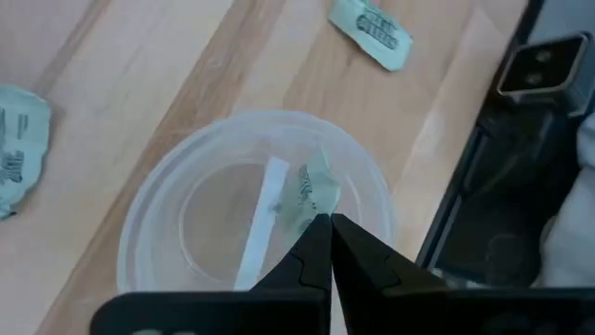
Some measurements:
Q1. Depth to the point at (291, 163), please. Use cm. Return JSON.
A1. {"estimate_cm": 17.5}

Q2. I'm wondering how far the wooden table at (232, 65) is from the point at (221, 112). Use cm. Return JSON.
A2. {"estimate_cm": 2.5}

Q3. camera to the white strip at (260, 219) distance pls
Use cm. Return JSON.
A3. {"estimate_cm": 17.0}

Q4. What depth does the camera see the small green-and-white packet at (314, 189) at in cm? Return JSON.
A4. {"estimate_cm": 12.3}

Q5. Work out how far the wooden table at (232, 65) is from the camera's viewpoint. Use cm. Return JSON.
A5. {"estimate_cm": 15.8}

